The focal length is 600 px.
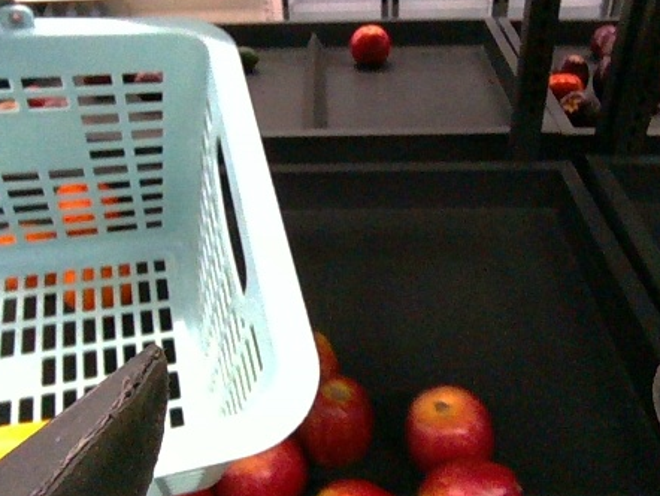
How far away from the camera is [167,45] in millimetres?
375

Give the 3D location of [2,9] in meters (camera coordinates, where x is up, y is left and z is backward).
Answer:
(0.136, 0.187, -0.346)

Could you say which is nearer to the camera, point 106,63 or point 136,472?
point 136,472

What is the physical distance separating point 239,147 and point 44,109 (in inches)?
6.47

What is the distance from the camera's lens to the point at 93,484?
78 millimetres

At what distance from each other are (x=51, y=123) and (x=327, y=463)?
332 millimetres

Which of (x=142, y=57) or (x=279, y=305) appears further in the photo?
(x=142, y=57)

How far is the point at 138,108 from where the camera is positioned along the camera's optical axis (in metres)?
0.40

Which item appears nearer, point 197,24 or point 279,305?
point 279,305

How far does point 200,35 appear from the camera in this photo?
376 mm

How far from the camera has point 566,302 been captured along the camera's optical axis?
0.71 metres

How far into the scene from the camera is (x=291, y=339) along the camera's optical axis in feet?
0.82

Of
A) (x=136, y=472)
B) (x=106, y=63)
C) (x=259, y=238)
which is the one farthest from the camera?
(x=106, y=63)

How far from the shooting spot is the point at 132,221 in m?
0.47

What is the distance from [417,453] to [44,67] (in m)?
0.40

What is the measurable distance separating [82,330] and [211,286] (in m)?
0.13

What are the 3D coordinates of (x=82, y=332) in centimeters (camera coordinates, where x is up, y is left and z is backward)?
(-6.2, 18.2, -44.8)

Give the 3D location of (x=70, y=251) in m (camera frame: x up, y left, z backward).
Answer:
(-0.003, 0.203, -0.476)

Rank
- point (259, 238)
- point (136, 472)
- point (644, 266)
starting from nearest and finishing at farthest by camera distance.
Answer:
point (136, 472), point (259, 238), point (644, 266)

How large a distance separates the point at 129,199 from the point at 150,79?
0.10m

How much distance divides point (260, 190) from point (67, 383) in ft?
0.74

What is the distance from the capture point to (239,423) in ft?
0.74

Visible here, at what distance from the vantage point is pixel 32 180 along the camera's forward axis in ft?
1.40
